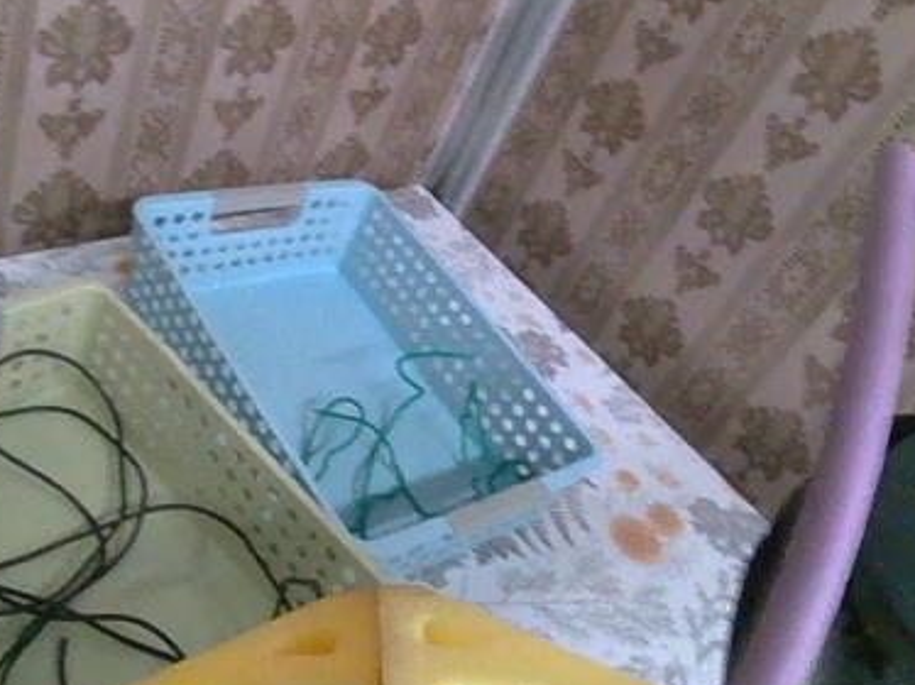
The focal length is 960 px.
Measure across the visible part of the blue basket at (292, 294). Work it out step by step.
True span ~ 30.8 cm
Opposite edges: (202, 193), (517, 525)
Span in the image = sqrt((517 - 202)**2 + (525 - 193)**2) = 458 px
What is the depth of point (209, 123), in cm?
74.0
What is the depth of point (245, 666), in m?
0.075
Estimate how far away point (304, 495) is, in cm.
49.6
